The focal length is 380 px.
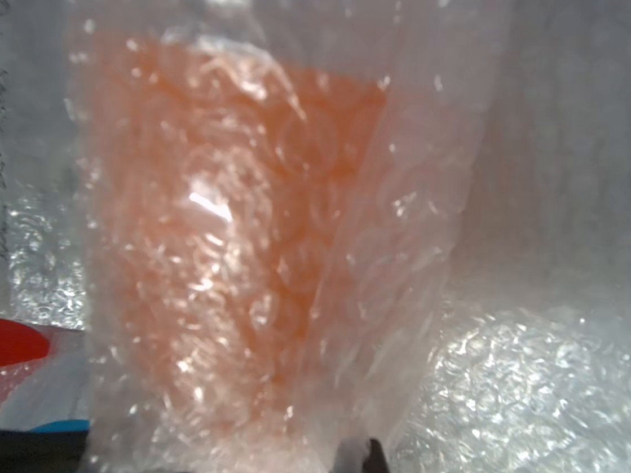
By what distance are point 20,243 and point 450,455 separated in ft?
1.029

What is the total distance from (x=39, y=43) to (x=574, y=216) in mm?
317

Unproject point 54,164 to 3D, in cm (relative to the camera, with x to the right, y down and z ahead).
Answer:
(-16.5, -4.2, 26.8)

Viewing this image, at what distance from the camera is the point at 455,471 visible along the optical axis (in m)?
0.145

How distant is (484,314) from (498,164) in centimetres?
5.2

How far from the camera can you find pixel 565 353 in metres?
0.122

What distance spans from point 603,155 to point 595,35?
35mm

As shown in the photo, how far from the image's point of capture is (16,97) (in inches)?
11.22

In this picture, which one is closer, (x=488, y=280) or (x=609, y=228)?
(x=609, y=228)

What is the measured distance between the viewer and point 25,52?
275 millimetres

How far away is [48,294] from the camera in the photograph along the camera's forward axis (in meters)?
0.284

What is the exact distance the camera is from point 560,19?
0.384 feet

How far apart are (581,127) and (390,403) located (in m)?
0.118

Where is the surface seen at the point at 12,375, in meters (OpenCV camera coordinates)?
(-0.169, 0.074, 0.235)

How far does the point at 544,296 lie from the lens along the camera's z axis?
0.124m

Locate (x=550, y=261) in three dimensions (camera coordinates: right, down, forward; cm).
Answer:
(8.2, 0.8, 12.2)

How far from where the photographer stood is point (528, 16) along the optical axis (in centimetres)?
12.1

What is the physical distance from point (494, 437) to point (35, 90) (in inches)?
12.79

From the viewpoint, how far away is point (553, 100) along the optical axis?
11.9 cm
